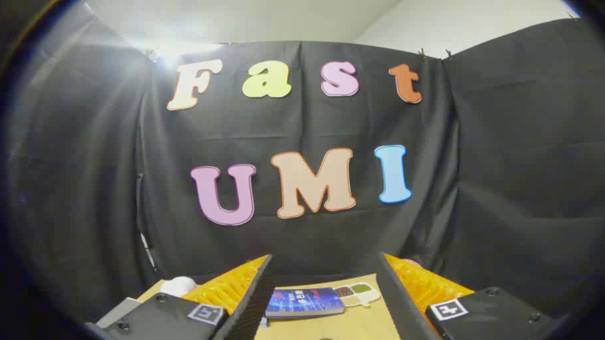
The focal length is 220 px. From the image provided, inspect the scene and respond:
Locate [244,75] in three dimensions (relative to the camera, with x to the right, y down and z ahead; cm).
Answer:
(-32.3, -57.6, 103.1)

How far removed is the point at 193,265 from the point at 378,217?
0.955 metres

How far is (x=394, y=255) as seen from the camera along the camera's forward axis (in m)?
0.876

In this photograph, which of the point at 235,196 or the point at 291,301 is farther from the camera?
the point at 235,196

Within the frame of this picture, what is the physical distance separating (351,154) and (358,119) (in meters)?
0.212

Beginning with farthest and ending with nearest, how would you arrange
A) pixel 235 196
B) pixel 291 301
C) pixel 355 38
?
pixel 355 38 > pixel 235 196 > pixel 291 301

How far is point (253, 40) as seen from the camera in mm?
2448

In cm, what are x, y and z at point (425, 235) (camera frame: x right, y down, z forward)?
(59.3, 37.3, 89.2)

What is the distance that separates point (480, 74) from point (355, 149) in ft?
2.848

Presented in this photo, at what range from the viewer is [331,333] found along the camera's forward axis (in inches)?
17.15

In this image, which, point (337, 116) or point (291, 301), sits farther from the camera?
point (337, 116)

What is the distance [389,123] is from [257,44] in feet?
3.050

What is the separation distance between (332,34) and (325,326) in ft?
10.835

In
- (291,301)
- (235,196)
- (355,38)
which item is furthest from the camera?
(355,38)

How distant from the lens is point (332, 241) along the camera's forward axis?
3.040 ft

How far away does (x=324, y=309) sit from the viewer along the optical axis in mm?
528

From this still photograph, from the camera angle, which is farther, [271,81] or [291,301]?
[271,81]

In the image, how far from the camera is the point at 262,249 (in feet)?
2.998

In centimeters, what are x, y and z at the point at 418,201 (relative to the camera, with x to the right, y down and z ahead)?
(55.1, 17.4, 92.2)

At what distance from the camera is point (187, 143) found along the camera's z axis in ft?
3.166

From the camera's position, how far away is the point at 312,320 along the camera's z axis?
51.6 centimetres

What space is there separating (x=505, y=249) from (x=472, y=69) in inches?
42.58

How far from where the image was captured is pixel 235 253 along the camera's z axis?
35.77 inches
